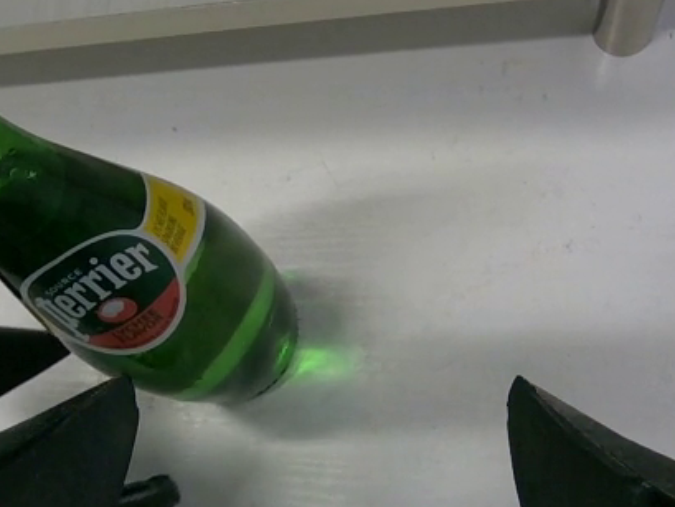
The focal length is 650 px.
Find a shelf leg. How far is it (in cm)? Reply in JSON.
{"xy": [627, 20], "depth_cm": 26.4}
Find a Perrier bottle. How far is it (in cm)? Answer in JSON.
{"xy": [127, 265], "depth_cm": 16.7}
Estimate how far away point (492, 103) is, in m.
0.289
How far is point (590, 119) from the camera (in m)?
0.278
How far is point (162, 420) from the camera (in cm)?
28.6
